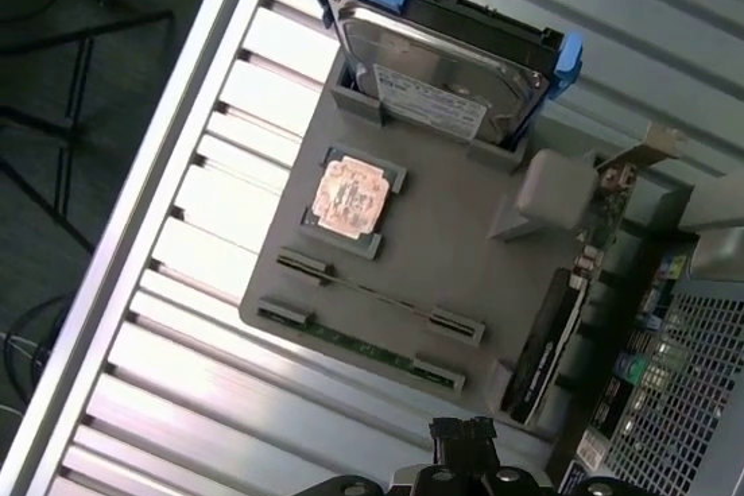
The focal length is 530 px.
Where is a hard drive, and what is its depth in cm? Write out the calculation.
Position in the image: (450, 65)
Edges: (325, 6), (543, 101)
Size in the image = sqrt((543 - 325)^2 + (101 - 6)^2) = 238 px
Real size: about 10.6 cm
Distance from the camera = focal length * real size / size in the image = 530 * 10.6 / 238 = 23.6 cm
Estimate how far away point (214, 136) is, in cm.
37.0
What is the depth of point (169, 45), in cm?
117.0
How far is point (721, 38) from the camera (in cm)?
37.5
